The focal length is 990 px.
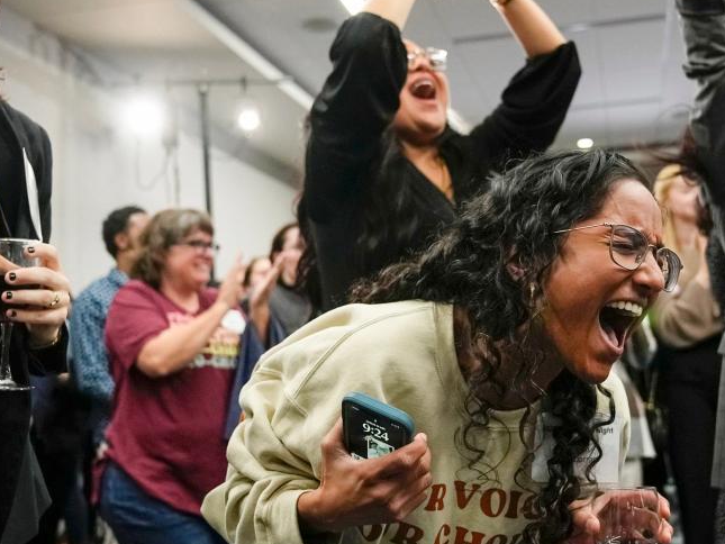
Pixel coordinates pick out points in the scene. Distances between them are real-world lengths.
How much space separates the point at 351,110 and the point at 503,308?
0.59 m

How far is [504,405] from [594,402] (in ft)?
0.44

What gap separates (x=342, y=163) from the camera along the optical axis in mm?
1703

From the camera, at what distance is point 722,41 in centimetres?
184

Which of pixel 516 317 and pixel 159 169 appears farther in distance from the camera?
pixel 159 169

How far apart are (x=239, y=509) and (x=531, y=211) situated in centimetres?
50

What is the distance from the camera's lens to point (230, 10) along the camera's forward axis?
6864mm

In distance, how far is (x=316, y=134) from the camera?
1708mm

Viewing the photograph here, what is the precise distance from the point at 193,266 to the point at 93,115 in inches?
184

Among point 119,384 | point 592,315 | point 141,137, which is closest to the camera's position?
point 592,315

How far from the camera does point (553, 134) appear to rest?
6.71 feet

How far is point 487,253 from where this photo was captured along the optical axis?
1240 mm

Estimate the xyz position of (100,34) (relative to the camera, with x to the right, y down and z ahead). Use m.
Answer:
(-1.81, -1.64, 6.88)

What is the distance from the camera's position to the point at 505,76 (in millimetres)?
8605

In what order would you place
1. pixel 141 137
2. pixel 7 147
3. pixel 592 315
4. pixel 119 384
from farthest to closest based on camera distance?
pixel 141 137 > pixel 119 384 > pixel 7 147 > pixel 592 315

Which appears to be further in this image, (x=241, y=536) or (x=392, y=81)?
(x=392, y=81)

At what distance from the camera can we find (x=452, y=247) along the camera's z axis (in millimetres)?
1299

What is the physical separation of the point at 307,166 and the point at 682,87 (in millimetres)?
7922

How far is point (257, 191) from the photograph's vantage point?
11.2 meters

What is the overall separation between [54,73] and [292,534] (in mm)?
6359

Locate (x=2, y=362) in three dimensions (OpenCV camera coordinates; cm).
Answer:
(-48, 12, 135)

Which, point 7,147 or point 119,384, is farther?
point 119,384

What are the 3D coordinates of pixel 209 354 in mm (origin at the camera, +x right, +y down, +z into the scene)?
(-451, 244, 2948)
